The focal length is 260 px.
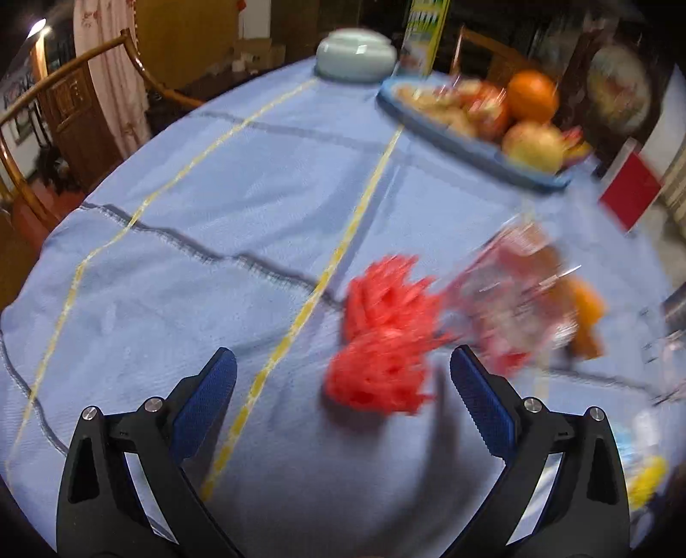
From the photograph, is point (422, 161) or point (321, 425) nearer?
point (321, 425)

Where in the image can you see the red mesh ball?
[382, 339]

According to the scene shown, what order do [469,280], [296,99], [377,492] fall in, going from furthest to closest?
[296,99] > [469,280] > [377,492]

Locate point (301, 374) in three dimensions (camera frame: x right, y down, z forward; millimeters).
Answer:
(-19, 44, 111)

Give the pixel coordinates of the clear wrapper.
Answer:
[515,292]

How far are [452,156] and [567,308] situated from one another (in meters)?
0.20

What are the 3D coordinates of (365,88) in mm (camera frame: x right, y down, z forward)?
(36, -292, 338)

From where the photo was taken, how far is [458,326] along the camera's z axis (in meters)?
0.13

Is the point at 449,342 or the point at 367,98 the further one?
the point at 367,98

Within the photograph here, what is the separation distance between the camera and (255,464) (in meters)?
0.09

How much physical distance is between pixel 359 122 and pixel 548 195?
0.795ft

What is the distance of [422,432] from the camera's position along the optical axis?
0.10 meters

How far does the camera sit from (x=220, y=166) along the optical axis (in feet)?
0.62

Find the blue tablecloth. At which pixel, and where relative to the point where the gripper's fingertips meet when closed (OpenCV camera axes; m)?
[223,180], offset (-0.091, -0.107, 0.048)

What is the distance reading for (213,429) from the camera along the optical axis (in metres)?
0.09

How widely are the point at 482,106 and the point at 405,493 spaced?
36.2 cm

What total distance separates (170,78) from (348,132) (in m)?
1.84

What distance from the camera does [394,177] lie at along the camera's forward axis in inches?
7.99

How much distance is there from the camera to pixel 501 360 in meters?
0.10

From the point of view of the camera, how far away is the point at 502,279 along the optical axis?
0.11 metres
